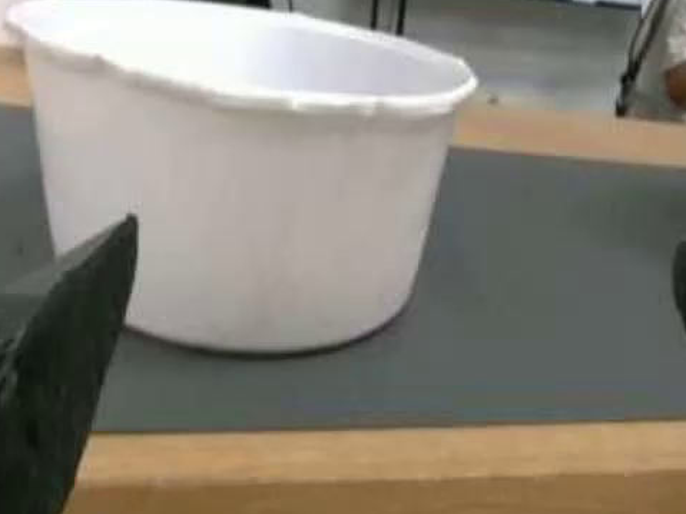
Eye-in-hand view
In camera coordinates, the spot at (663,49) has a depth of 219.5 centimetres.
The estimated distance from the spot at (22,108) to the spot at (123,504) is 41.6 centimetres.
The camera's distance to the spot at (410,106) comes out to 28.9 centimetres.
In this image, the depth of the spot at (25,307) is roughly 9.6 centimetres.
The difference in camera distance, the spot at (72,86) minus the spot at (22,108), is -31.0 centimetres.
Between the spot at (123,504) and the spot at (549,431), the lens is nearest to the spot at (123,504).
